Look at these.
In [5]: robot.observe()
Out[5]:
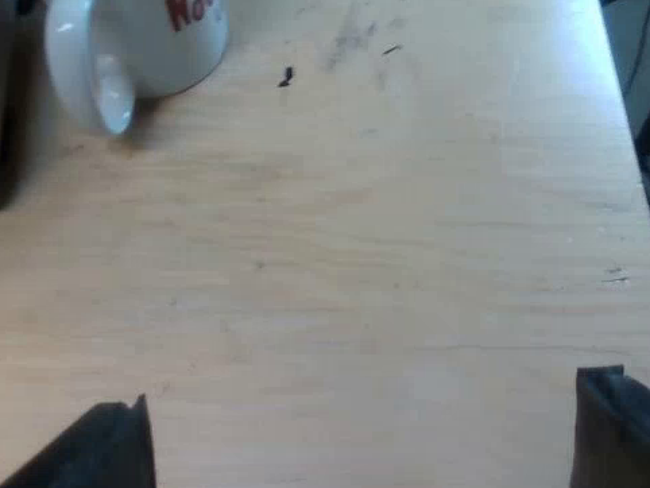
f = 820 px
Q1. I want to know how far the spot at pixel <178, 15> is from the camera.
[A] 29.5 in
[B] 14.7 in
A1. B

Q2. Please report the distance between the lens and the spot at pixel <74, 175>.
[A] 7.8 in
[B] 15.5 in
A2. B

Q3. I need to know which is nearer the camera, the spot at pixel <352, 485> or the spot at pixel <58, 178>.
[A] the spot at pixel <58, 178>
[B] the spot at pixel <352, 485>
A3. B

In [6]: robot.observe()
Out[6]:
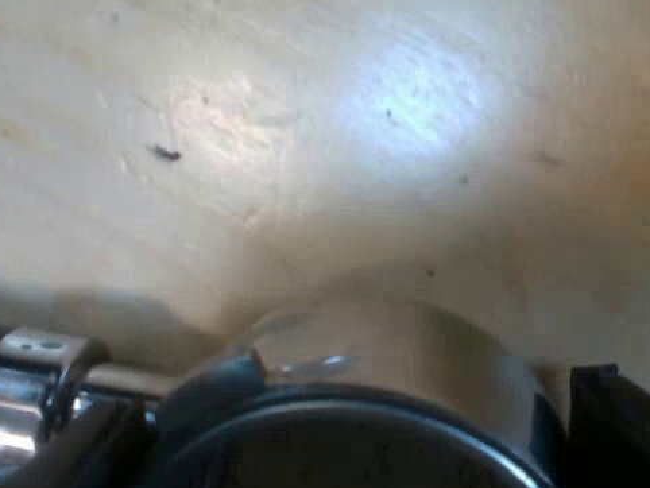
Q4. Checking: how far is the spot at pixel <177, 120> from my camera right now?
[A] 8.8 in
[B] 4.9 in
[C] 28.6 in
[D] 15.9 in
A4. B

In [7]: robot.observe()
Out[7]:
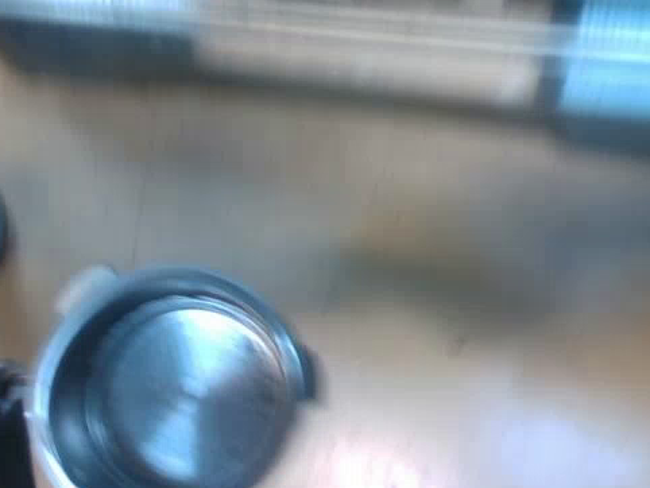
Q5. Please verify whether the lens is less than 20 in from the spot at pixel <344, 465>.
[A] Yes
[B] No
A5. A

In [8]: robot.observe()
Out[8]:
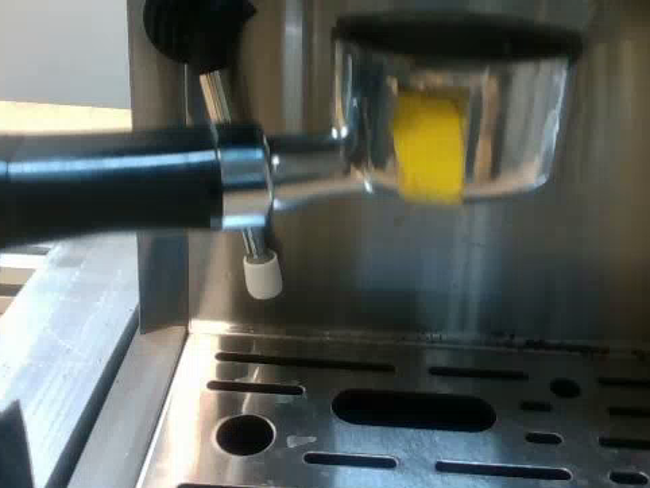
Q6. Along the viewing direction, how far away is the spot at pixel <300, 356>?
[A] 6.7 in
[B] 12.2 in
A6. B

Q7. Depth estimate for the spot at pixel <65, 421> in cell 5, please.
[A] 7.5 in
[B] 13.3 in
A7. B

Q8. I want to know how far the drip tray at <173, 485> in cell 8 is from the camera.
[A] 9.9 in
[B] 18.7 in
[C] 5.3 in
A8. A

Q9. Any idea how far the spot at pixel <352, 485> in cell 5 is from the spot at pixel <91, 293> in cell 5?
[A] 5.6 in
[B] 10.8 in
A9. A

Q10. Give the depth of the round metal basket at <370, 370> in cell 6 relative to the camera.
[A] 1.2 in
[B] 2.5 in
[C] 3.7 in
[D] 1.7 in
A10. C

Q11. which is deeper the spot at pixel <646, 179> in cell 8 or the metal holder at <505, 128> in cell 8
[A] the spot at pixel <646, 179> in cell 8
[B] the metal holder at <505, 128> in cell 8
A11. A

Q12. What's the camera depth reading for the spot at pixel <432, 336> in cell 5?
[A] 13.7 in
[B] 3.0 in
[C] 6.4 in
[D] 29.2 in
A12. A

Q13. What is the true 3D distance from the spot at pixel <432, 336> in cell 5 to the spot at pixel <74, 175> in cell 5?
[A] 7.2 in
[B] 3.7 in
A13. A

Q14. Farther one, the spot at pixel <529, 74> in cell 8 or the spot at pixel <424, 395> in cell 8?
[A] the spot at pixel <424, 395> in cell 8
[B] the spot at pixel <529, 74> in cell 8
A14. A

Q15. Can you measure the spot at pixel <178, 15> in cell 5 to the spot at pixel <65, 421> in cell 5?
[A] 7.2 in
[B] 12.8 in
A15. A

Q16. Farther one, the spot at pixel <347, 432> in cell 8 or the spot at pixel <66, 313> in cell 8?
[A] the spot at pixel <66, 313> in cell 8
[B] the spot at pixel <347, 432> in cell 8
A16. A

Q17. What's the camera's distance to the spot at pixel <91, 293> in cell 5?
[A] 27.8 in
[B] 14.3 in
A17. B

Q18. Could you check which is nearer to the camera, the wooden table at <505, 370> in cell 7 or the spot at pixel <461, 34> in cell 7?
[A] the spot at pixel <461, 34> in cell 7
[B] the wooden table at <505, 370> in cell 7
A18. A

